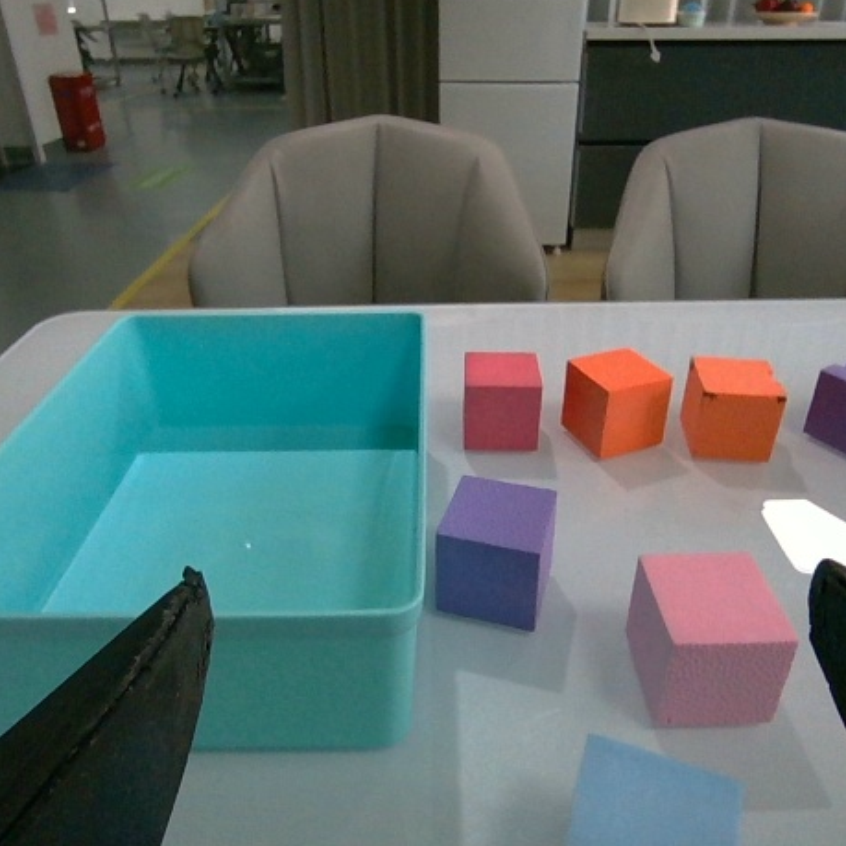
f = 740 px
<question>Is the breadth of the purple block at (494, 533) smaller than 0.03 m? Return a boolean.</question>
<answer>false</answer>
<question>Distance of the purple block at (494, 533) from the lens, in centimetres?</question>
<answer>40.2 cm</answer>
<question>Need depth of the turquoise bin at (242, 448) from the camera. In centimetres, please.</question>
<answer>58.5 cm</answer>
